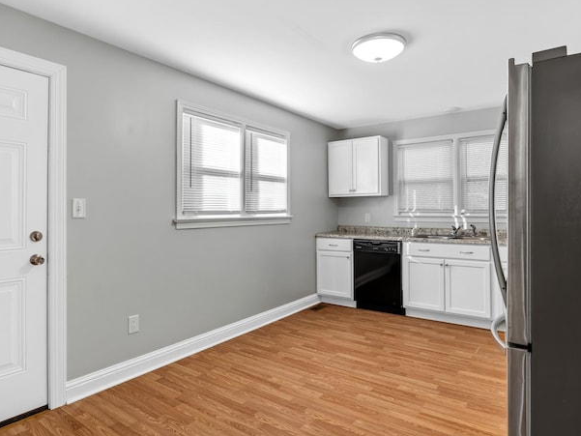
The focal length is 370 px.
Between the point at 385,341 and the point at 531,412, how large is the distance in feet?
7.15

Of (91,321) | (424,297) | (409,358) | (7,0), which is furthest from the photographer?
(424,297)

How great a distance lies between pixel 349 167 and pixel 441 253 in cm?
163

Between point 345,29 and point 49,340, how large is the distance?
8.94ft

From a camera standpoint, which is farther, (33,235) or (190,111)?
(190,111)

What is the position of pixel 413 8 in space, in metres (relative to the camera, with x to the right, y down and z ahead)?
(0.72, -1.24, 2.15)

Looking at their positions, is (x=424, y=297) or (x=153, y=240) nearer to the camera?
(x=153, y=240)

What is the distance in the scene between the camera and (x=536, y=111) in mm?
1278

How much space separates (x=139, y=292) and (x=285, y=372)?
1.25 meters

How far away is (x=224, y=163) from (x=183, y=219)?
0.74 metres

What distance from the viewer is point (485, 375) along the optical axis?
8.85 feet

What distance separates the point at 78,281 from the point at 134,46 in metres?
1.67

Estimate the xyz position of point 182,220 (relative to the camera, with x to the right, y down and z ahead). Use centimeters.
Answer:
(-90, 2, 305)

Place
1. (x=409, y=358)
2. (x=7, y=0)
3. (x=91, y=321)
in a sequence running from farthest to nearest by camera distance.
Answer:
(x=409, y=358) > (x=91, y=321) > (x=7, y=0)

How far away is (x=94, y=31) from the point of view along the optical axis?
2.39 m

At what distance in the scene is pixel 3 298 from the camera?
83.0 inches

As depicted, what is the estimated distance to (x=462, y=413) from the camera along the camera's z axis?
7.17 ft

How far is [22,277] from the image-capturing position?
7.15 feet

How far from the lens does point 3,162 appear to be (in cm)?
209

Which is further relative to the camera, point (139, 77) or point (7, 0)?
point (139, 77)

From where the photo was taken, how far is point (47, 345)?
7.47 feet

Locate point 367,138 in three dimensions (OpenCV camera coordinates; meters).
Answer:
(0.99, -1.02, 4.70)

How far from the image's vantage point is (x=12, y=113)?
6.95ft
